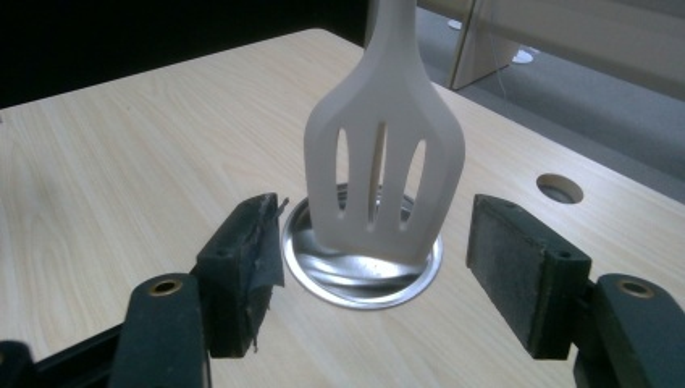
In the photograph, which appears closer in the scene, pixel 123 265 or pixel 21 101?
pixel 123 265

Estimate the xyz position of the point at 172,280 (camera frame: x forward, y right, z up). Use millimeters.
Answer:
(65, -32, -16)

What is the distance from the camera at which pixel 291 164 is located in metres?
0.400

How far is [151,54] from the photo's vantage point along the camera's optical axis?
0.567 meters

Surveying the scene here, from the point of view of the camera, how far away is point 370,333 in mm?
265

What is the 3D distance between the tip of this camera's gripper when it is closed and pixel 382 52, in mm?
66

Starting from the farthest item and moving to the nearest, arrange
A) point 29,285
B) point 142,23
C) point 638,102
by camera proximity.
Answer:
point 638,102 → point 142,23 → point 29,285

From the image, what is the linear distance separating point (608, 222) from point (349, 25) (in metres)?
0.650

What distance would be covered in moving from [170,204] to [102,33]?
1.145 ft

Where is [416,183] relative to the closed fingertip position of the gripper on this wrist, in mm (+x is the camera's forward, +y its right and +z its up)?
(270, 72, 18)

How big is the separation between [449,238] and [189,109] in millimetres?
374

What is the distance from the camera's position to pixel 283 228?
33.1 cm

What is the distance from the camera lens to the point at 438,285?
29.6 cm

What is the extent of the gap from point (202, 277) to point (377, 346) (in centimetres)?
22.0

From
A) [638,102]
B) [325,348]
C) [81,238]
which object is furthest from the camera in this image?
[638,102]

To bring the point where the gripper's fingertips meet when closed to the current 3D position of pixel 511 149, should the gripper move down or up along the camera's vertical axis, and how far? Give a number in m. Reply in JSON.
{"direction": "up", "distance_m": 0.061}

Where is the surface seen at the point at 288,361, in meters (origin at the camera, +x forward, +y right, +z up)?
(0.249, -0.038, -0.119)

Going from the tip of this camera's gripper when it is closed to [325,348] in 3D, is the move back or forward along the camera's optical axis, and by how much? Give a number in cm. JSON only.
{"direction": "forward", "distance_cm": 14.4}

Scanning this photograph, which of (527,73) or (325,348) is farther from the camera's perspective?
(527,73)

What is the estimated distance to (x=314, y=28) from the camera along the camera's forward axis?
0.736 m

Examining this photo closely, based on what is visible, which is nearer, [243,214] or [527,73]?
[243,214]

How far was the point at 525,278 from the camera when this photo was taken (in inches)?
2.94

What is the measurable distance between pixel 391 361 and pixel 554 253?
0.700 feet

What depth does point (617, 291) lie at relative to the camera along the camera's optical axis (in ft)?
0.203

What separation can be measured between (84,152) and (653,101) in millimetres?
2503

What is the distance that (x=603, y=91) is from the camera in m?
1.946

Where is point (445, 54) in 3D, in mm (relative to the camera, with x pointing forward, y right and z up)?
(2139, 630, 853)
